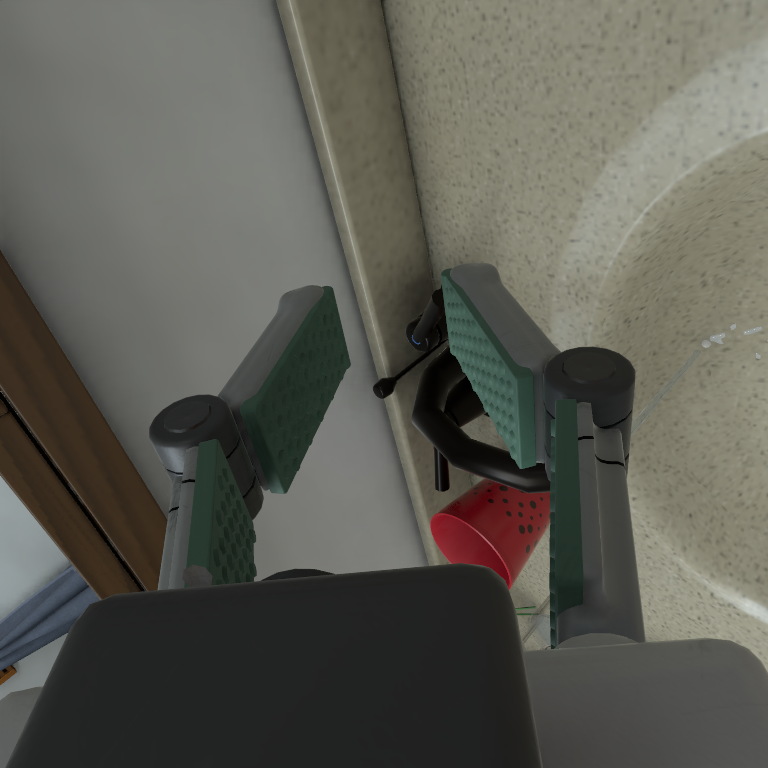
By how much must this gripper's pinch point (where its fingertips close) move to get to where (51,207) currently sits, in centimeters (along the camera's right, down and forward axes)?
(-20.1, -9.4, 21.9)

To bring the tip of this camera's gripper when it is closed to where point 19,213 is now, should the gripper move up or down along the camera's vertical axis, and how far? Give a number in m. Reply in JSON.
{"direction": "up", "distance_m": 0.087}

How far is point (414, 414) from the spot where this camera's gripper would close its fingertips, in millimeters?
382

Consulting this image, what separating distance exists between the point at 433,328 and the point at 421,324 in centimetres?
1.1

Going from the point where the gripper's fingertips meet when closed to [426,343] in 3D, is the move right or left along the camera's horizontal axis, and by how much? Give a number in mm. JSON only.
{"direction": "right", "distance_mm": 34}

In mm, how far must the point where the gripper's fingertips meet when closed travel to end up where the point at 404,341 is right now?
452

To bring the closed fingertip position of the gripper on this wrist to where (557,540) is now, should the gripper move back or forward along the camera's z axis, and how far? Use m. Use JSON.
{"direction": "back", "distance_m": 0.072}

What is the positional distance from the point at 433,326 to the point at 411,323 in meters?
0.033

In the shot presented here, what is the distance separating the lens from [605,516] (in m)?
0.094

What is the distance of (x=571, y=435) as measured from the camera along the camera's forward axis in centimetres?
10.1

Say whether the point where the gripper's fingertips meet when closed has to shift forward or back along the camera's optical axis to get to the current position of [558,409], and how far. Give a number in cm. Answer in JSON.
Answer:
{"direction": "back", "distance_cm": 5.1}

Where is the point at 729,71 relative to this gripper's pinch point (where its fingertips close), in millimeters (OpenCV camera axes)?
(185, -158, 185)

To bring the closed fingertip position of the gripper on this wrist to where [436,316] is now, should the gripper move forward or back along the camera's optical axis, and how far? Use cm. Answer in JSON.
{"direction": "forward", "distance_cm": 33.7}

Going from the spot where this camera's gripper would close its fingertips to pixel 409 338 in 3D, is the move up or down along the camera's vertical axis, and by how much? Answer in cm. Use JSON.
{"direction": "up", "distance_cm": 2.8}

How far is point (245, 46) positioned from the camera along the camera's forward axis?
1.413 feet

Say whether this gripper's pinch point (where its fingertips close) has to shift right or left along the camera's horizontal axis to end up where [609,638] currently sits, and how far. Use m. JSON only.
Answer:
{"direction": "right", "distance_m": 0.023}

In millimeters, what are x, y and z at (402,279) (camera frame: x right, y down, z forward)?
(17, -96, 580)

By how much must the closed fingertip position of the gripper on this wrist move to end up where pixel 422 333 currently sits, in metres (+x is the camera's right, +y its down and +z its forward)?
(0.030, -0.031, 0.373)

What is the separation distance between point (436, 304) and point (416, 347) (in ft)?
0.275

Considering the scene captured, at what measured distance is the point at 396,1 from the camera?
0.467 metres
